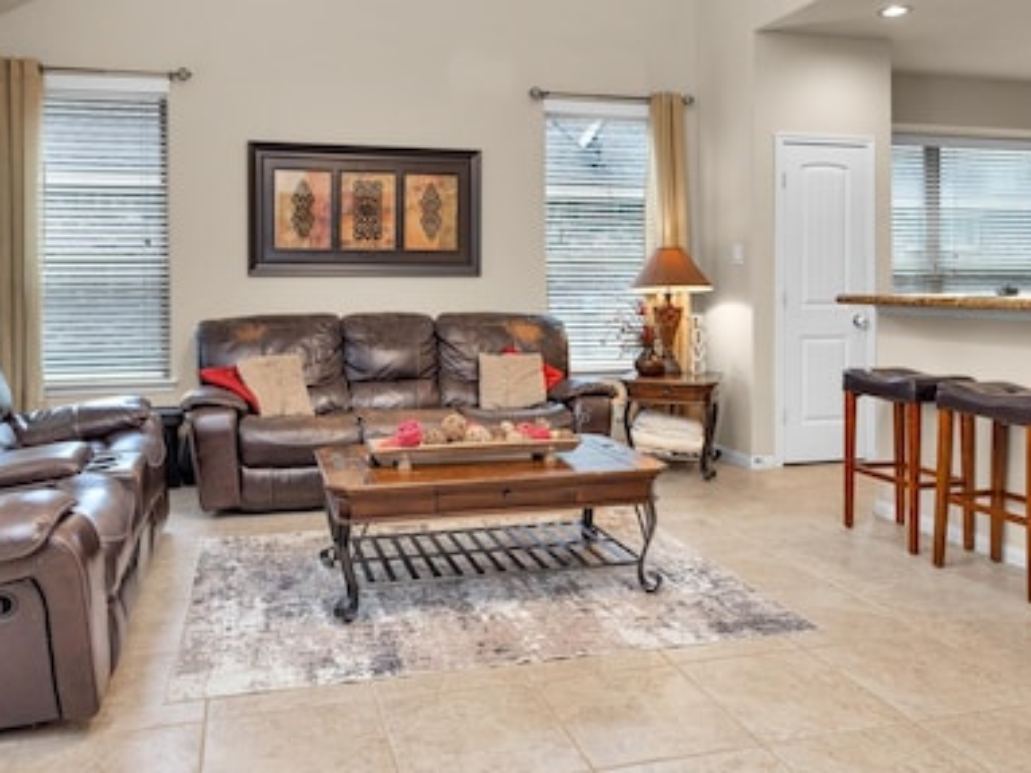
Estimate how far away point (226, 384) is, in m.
4.85
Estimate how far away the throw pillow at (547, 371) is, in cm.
534.6
